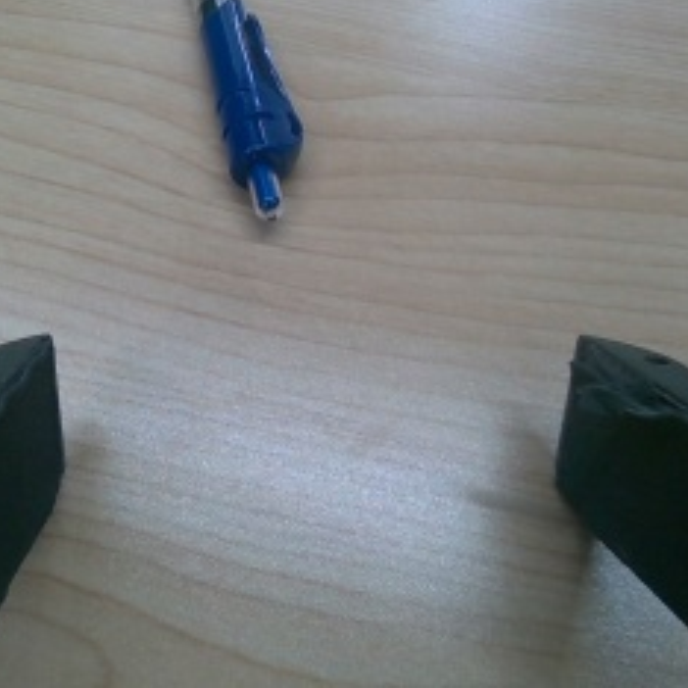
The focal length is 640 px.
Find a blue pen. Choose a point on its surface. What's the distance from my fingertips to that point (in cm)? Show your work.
Where the fingertips would meet: pixel (305, 372), depth ≈ 11.2 cm
Blue pen: pixel (263, 127), depth ≈ 12.7 cm
Forward = object depth − fingertip depth = 12.7 − 11.2 = 1.5 cm
Right of the fingertips ≈ -0.7 cm
Down from the fingertips ≈ -4.7 cm
Total distance = √(forward² + right² + down²) = √(1.5² + (-0.7)² + (-4.7)²) = 5.0 cm
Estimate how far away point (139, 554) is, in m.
0.098
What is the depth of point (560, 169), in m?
0.134
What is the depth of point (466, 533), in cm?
9.9
